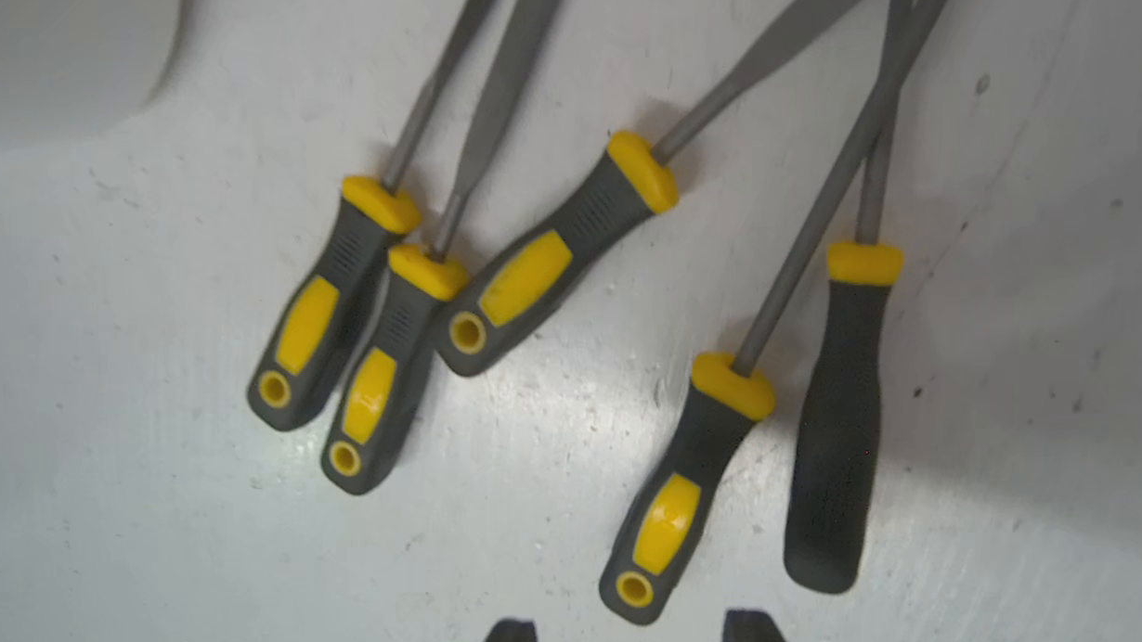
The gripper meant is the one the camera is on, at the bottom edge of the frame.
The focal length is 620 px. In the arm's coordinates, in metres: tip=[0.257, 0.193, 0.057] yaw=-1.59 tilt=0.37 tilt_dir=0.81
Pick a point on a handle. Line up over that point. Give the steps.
Handle: at (726, 399)
Going straight down, the gripper lands at: (641, 513)
Offset right in the picture ≈ 0.016 m
Offset up in the picture ≈ 0.024 m
Picture right, in the arm's axes = (cos(yaw), sin(yaw)) = (cos(-1.59), sin(-1.59)) = (-0.019, -1.000)
Picture up, in the arm's axes = (-sin(yaw), cos(yaw)) = (1.000, -0.019)
Move = offset right · picture right + offset up · picture up = 0.016 · (-0.019, -1.000) + 0.024 · (1.000, -0.019) = (0.024, -0.016) m
Goal = tip + move = (0.257, 0.193) + (0.024, -0.016) = (0.281, 0.177) m
Distance to move = √(0.024² + (-0.016)²) = 0.029 m
Lined up before the move (within 0.02 m)? 0.029 ≥ 0.02, so no
